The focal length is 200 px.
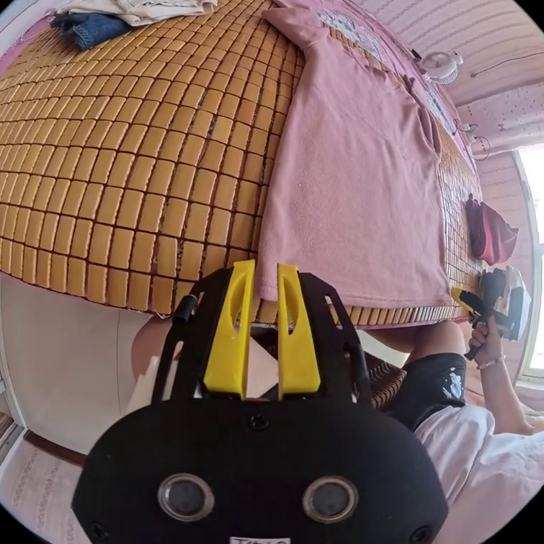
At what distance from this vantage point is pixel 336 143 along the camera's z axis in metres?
0.257

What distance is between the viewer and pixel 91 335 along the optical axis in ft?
1.695

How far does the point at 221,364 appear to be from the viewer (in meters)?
0.067

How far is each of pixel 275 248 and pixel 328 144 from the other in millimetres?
178

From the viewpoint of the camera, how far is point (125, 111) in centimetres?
14.9

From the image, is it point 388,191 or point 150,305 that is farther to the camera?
point 388,191

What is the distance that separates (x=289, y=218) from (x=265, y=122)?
135 mm

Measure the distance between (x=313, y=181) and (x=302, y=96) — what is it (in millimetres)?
145

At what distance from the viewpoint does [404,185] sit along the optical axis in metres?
0.338

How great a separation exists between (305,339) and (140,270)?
17.2cm

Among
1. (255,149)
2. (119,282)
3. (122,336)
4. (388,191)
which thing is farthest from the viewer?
(122,336)

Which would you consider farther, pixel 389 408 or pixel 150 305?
pixel 389 408

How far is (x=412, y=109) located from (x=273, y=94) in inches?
18.69

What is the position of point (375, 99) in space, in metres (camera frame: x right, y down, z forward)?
(0.237, -0.384, 0.318)

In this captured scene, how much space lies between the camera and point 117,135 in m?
0.150

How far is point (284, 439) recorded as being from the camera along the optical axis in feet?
0.141

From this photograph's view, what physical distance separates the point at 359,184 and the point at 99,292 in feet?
1.208

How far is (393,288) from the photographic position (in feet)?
1.035

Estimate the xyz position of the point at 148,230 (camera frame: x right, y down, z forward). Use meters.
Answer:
(-0.121, -0.039, 0.172)

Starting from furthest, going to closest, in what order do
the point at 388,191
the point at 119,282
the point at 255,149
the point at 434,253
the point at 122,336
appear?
the point at 122,336, the point at 434,253, the point at 388,191, the point at 255,149, the point at 119,282

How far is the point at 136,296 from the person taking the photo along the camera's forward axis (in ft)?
0.571

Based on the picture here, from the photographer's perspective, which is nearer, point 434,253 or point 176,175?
point 176,175

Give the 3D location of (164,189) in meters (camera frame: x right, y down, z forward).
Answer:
(-0.109, -0.083, 0.177)
